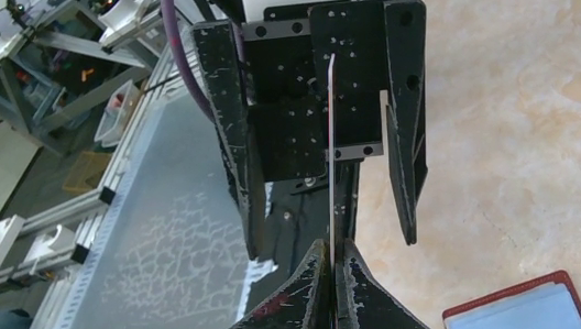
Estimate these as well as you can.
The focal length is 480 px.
point-to-point distance pixel [61, 160]–pixel [366, 21] (metres) = 4.22
Euclidean pixel [37, 110]–pixel [91, 72] (metres) = 0.66
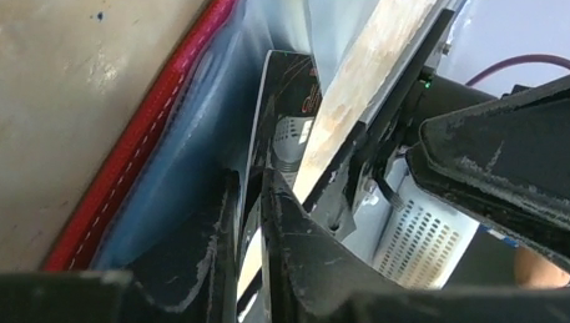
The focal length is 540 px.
point-to-point distance pixel [3, 257]–pixel [26, 195] (metres) = 0.01
Euclidean pixel [494, 162]–pixel [251, 156] (metres) = 0.06
